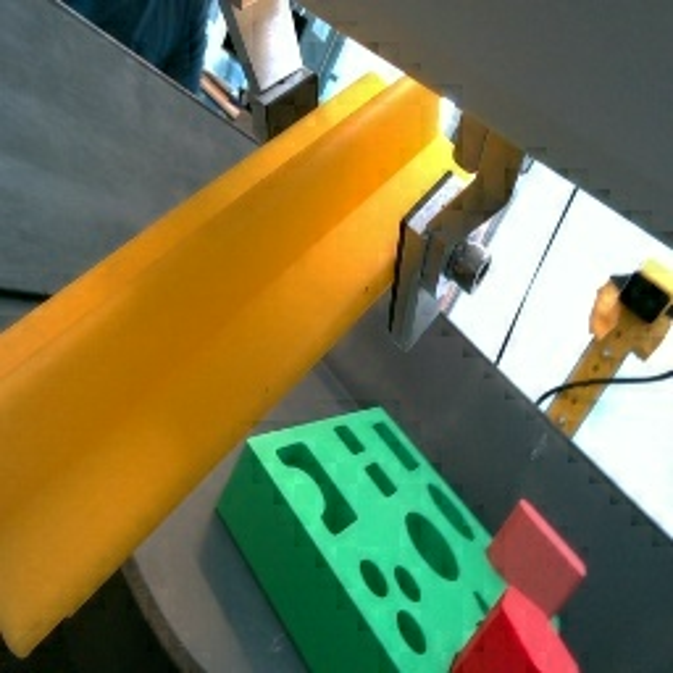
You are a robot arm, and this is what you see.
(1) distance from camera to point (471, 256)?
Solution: 4.2 in
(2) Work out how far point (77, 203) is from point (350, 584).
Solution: 12.9 in
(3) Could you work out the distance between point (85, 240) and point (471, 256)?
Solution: 14.2 in
